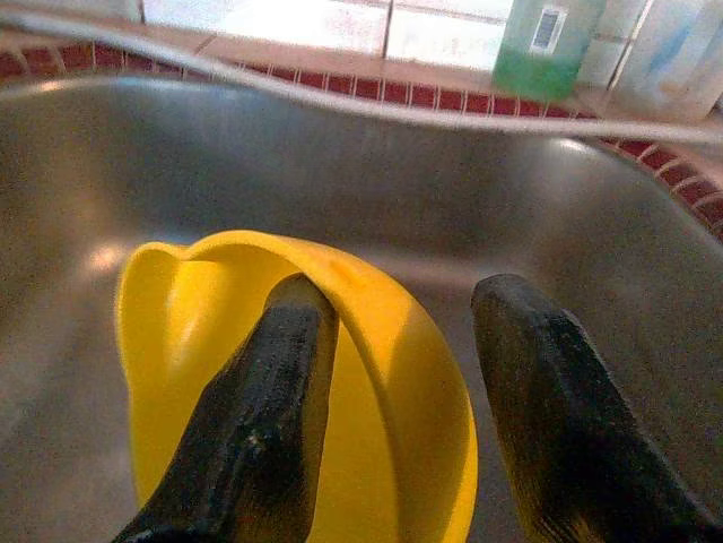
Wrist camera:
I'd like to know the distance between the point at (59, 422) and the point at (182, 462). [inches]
9.3
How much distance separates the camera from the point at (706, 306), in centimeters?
23.1
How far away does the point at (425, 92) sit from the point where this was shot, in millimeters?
307
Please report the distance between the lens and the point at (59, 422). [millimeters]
241
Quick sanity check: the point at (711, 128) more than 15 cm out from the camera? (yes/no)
yes
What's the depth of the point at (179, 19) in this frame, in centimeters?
33.7
